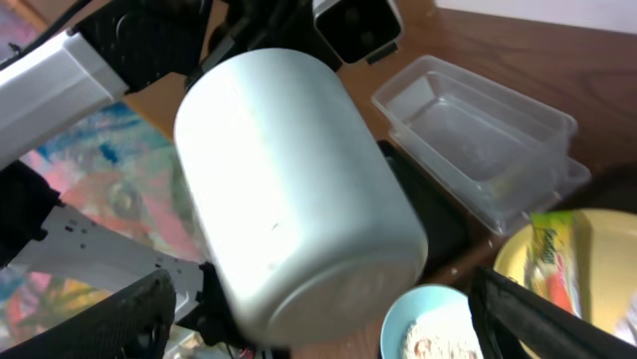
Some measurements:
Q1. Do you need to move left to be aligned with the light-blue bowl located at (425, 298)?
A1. no

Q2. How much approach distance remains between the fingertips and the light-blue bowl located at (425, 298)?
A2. around 8.7 in

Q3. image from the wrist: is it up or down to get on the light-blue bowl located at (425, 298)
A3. down

